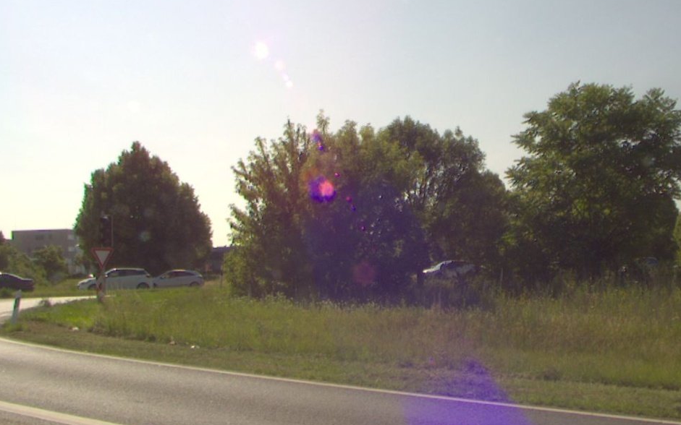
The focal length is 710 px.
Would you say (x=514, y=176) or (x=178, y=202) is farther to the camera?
(x=178, y=202)

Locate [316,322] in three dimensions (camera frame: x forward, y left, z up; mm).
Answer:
(17002, 568, -2529)

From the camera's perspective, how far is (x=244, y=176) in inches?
1115

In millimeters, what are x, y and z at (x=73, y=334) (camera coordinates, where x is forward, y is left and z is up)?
(17478, 6464, -2861)

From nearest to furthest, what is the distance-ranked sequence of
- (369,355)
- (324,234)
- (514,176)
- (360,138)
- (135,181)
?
(369,355)
(324,234)
(360,138)
(514,176)
(135,181)

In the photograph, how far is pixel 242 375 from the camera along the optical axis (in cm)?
1041

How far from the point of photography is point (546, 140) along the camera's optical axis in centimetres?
3292

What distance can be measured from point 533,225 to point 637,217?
4982mm

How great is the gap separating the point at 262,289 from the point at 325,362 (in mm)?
15482

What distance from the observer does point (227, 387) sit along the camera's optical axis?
9.36 m

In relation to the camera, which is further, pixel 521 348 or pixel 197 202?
pixel 197 202

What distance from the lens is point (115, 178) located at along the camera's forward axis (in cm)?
5335

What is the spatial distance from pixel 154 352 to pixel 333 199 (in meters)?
15.4

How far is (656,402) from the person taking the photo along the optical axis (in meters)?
7.68

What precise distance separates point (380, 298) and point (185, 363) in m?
11.6

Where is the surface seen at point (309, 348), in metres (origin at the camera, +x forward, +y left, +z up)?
(13.38, 0.59, -2.48)

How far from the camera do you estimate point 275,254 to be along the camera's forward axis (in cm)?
2662

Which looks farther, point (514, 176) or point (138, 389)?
point (514, 176)

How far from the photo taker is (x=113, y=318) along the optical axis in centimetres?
1780

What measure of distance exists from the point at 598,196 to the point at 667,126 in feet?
14.7

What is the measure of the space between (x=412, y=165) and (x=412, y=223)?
2227mm

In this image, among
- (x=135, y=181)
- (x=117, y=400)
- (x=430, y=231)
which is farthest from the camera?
(x=135, y=181)

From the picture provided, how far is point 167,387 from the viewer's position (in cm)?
936
